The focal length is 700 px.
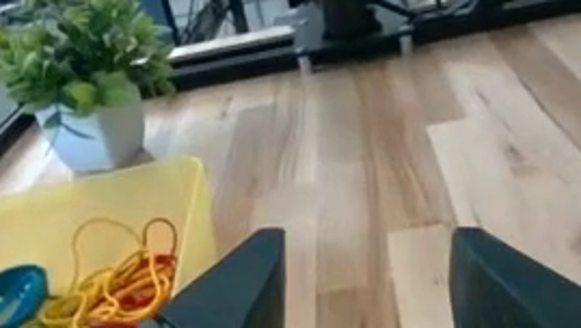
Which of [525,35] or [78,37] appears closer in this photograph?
[78,37]

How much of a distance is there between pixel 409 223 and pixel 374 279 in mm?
56

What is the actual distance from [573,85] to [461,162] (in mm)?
143

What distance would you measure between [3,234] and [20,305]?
57mm

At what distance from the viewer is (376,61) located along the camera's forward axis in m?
0.702

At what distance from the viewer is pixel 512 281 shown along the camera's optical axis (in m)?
0.085

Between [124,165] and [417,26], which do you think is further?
[417,26]

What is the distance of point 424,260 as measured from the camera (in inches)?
15.63

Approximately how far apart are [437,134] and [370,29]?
229 millimetres

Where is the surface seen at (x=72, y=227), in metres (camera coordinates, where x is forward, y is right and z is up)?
(0.448, -0.137, -0.040)

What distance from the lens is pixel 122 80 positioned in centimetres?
56.8

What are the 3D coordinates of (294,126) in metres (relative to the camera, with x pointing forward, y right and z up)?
(0.609, 0.004, 0.033)

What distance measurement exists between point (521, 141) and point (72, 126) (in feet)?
1.153

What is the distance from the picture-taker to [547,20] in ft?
2.299

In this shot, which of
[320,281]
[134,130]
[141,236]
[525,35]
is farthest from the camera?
[525,35]

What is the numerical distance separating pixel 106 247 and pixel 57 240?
3.1 cm

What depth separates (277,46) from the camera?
78.8 cm

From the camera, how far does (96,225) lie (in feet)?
1.469

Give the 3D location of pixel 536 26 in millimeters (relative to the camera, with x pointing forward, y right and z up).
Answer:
(689, 247, 138)

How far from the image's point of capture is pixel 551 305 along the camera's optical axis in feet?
0.255

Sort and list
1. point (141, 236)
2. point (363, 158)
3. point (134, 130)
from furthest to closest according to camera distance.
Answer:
point (134, 130) → point (363, 158) → point (141, 236)

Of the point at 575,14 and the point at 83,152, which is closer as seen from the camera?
the point at 83,152

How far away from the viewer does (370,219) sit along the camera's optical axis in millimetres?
449
